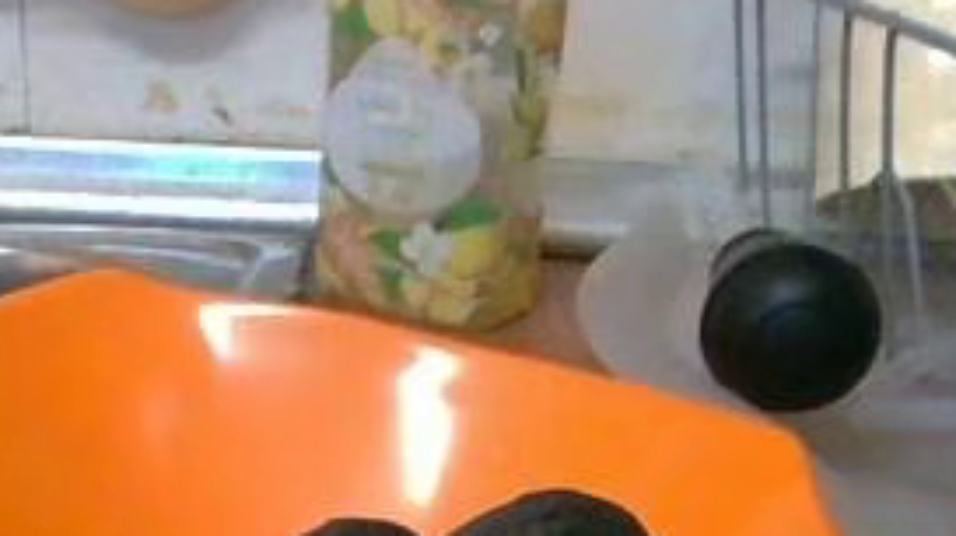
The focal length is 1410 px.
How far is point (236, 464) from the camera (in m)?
0.295
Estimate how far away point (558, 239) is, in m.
0.560
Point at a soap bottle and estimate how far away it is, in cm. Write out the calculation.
Location: (446, 29)
Endpoints: (330, 31), (556, 55)
Size in pixels = √((556 − 330)² + (55 − 31)²) = 227 px
Real size ≈ 7.7 cm
Depth = focal length × real size ÷ size in pixels = 1410 × 7.7 ÷ 227 = 47.8 cm
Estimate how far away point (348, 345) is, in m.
0.301
